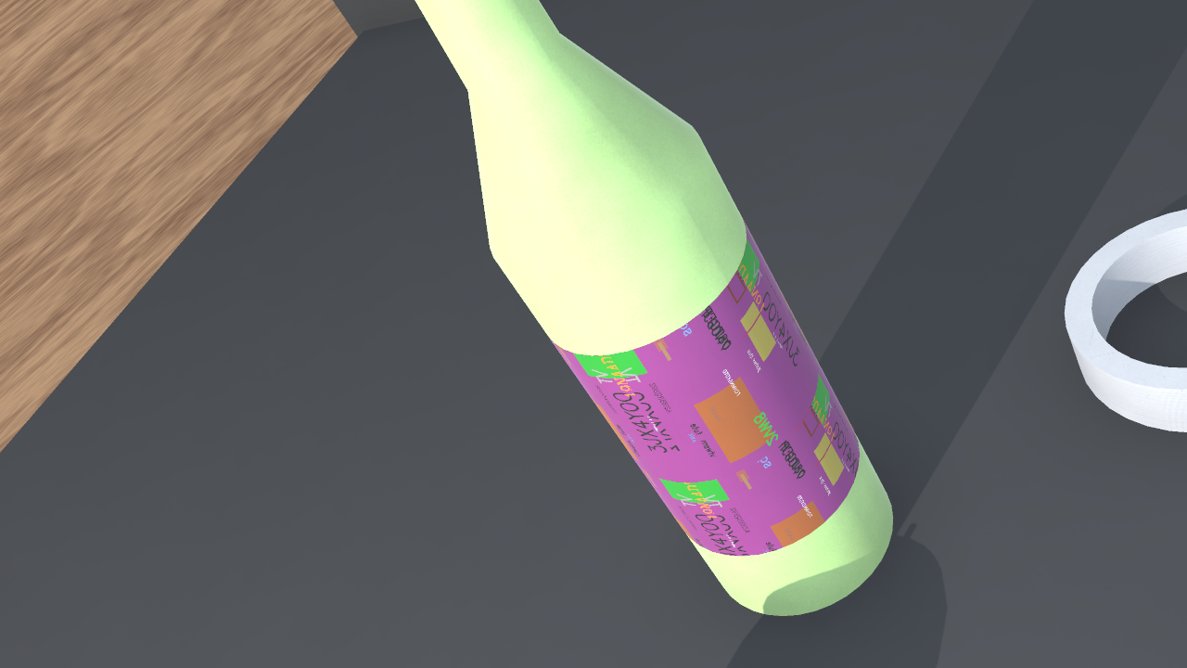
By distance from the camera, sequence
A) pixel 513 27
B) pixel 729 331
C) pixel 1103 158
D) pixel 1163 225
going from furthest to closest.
pixel 1103 158, pixel 1163 225, pixel 729 331, pixel 513 27

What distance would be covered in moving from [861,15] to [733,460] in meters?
0.438

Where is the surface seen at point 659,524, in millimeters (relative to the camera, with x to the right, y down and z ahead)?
(29, 83, 547)

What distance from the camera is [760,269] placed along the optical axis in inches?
16.17

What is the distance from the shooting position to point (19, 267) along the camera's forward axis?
2.320 m

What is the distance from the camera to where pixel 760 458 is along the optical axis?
426 millimetres

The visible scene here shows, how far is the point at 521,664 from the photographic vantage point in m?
0.527

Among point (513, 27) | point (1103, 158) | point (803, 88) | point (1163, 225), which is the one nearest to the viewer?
point (513, 27)

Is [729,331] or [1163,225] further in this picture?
[1163,225]

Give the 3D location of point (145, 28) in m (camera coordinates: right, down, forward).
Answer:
(-0.847, -0.577, 2.363)

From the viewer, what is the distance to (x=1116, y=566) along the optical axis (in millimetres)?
431

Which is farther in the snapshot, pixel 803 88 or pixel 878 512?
pixel 803 88

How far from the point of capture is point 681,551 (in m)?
0.530

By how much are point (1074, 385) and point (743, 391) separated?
0.165m

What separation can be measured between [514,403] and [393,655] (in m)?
0.151

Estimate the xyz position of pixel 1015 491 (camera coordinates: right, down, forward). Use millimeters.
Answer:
(160, 59, 472)

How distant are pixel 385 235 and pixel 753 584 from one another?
47.0 cm

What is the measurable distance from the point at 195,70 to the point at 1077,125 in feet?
7.008

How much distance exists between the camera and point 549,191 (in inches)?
14.39

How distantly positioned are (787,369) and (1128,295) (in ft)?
0.585

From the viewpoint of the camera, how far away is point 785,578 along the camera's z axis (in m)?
0.464

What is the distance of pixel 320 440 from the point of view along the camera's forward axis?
0.721m
